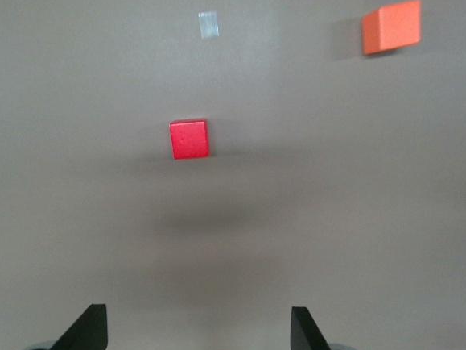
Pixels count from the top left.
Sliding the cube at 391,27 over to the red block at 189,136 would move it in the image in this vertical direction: down.
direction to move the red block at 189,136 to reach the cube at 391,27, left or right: right
